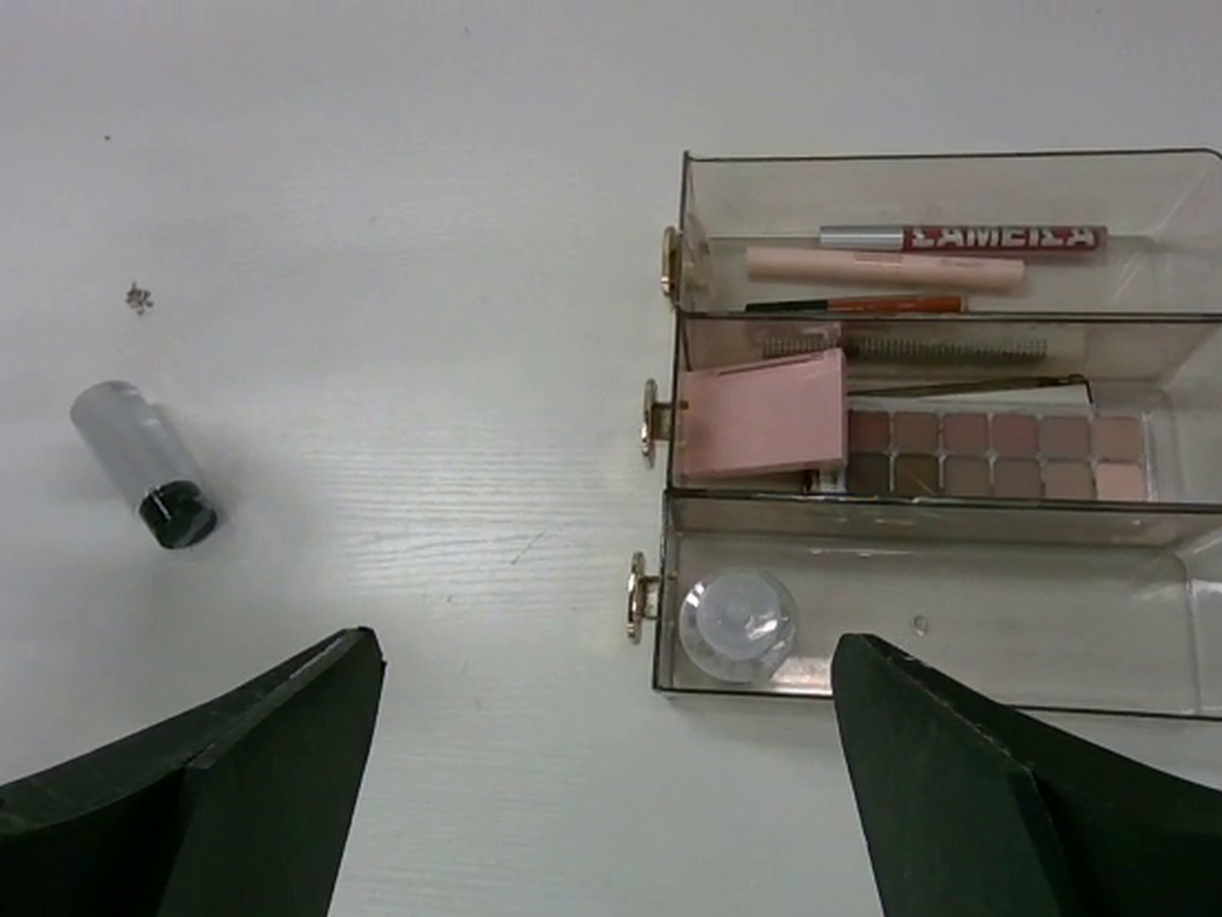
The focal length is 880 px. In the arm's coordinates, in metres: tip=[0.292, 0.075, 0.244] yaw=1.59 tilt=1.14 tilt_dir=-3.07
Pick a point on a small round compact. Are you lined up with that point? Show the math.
Small round compact: at (740, 621)
Going straight down, the gripper lands at: (680, 728)
Error right in the image: about 0.026 m
Error up in the image: about 0.028 m
Image right, in the arm's axes = (cos(yaw), sin(yaw)) = (cos(1.59), sin(1.59)) = (-0.019, 1.000)
Image up, in the arm's axes = (-sin(yaw), cos(yaw)) = (-1.000, -0.019)
Move = error right * image right + error up * image up = 0.026 * (-0.019, 1.000) + 0.028 * (-1.000, -0.019) = (-0.028, 0.025) m
Target = tip + move = (0.292, 0.075) + (-0.028, 0.025) = (0.264, 0.100) m
Length of the move = sqrt((-0.028)^2 + 0.025^2) = 0.038 m
Lined up (within 0.02 m)? 0.038 >= 0.02, so no
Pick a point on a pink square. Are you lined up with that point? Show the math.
Pink square: at (764, 415)
Going straight down, the gripper lands at: (680, 728)
Error right in the image: about 0.043 m
Error up in the image: about 0.133 m
Image right, in the arm's axes = (cos(yaw), sin(yaw)) = (cos(1.59), sin(1.59)) = (-0.019, 1.000)
Image up, in the arm's axes = (-sin(yaw), cos(yaw)) = (-1.000, -0.019)
Move = error right * image right + error up * image up = 0.043 * (-0.019, 1.000) + 0.133 * (-1.000, -0.019) = (-0.134, 0.040) m
Target = tip + move = (0.292, 0.075) + (-0.134, 0.040) = (0.158, 0.115) m
Length of the move = sqrt((-0.134)^2 + 0.040^2) = 0.140 m
Lined up (within 0.02 m)? 0.140 >= 0.02, so no
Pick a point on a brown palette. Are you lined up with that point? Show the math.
Brown palette: at (997, 455)
Going straight down, the gripper lands at: (680, 728)
Error right in the image: about 0.141 m
Error up in the image: about 0.112 m
Image right, in the arm's axes = (cos(yaw), sin(yaw)) = (cos(1.59), sin(1.59)) = (-0.019, 1.000)
Image up, in the arm's axes = (-sin(yaw), cos(yaw)) = (-1.000, -0.019)
Move = error right * image right + error up * image up = 0.141 * (-0.019, 1.000) + 0.112 * (-1.000, -0.019) = (-0.115, 0.139) m
Target = tip + move = (0.292, 0.075) + (-0.115, 0.139) = (0.177, 0.214) m
Length of the move = sqrt((-0.115)^2 + 0.139^2) = 0.180 m
Lined up (within 0.02 m)? 0.180 >= 0.02, so no
